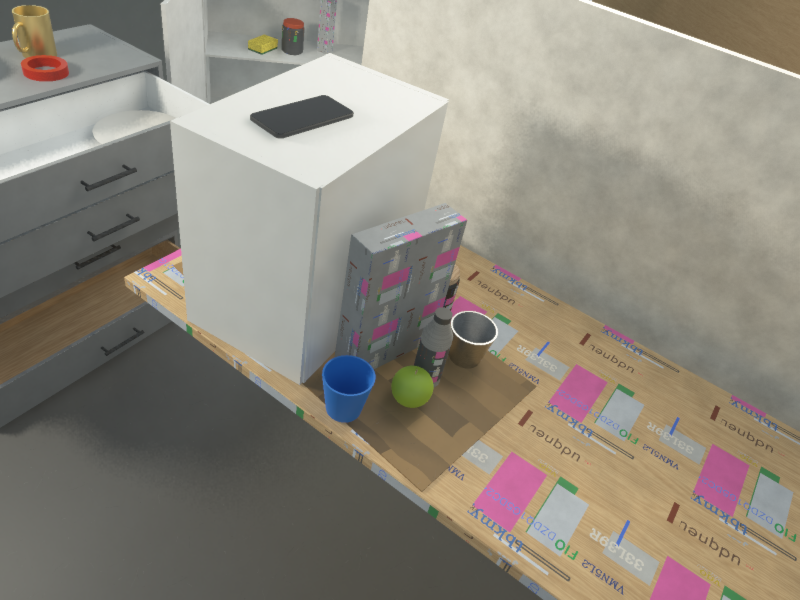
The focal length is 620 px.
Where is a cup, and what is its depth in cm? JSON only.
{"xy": [473, 332], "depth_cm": 121.0}
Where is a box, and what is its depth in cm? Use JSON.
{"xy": [397, 283], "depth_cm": 102.0}
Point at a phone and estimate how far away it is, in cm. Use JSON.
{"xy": [301, 116], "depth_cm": 95.9}
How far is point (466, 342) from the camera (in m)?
1.126
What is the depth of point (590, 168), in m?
1.307
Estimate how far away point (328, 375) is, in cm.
103.8
